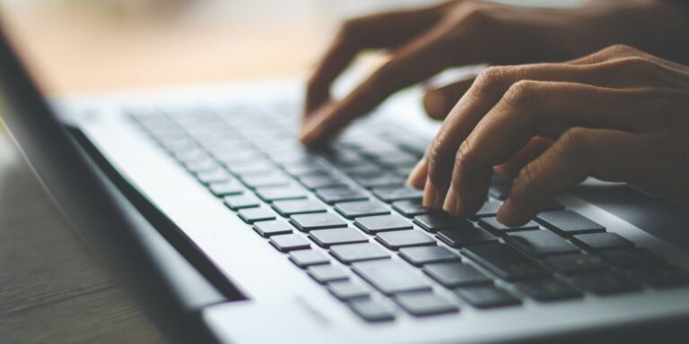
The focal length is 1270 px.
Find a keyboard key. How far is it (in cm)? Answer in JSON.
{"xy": [505, 262], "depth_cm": 34.3}
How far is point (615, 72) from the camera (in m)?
0.391
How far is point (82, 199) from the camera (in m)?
0.292
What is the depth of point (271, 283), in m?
0.328
